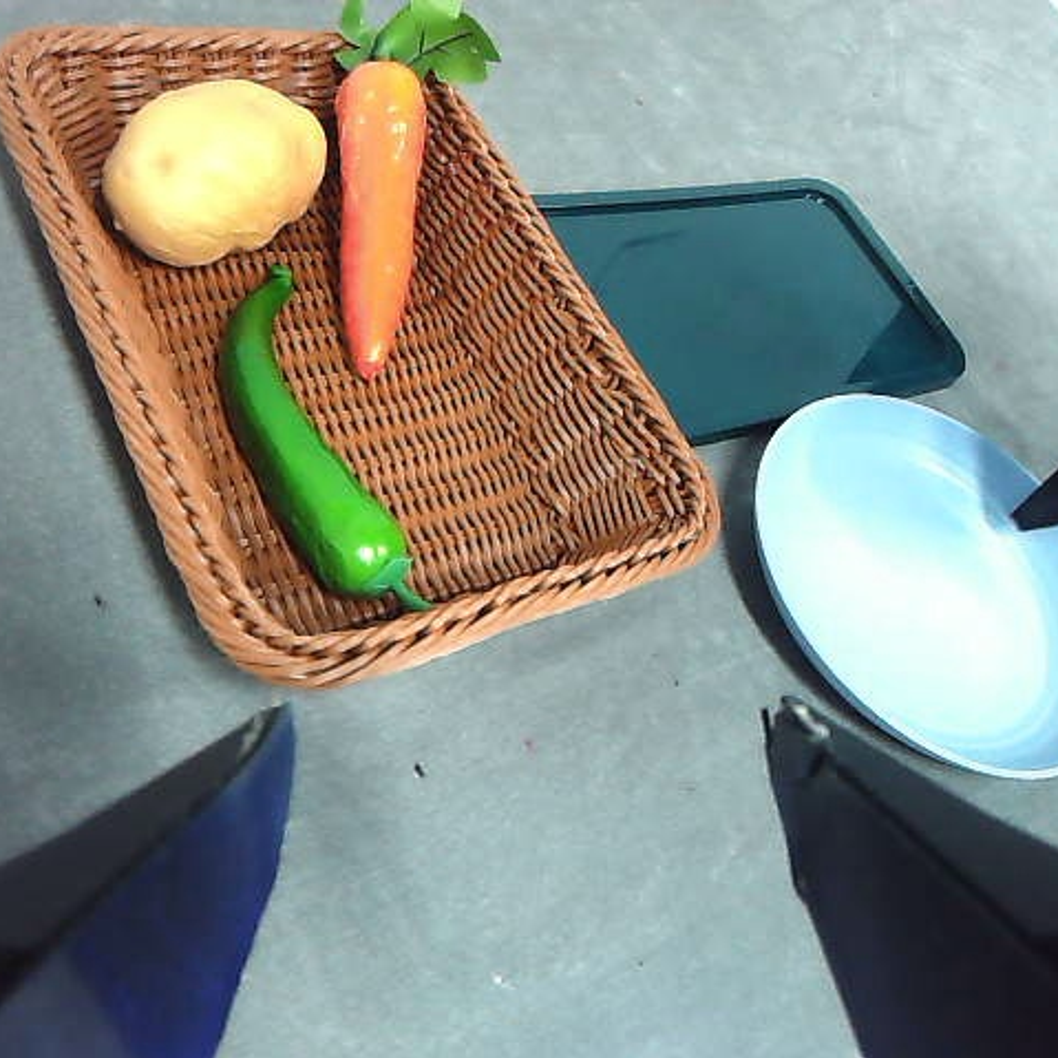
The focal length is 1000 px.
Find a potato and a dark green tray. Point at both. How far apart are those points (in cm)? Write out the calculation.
Potato: pixel (215, 171), depth ≈ 38.7 cm
Dark green tray: pixel (741, 299), depth ≈ 55.0 cm
Difference in the image plane ≈ 23.6 cm
Depth difference = 55.0 - 38.7 = 16.3 cm
Distance = sqrt(difference in the image plane^2 + depth difference^2) = sqrt(23.6^2 + 16.3^2) = 28.7 cm
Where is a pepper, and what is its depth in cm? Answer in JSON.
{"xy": [303, 447], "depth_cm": 35.6}
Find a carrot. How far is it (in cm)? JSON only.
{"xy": [381, 188], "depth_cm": 42.1}
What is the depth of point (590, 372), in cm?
40.8
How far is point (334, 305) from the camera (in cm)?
43.7
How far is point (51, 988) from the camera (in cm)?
7.6
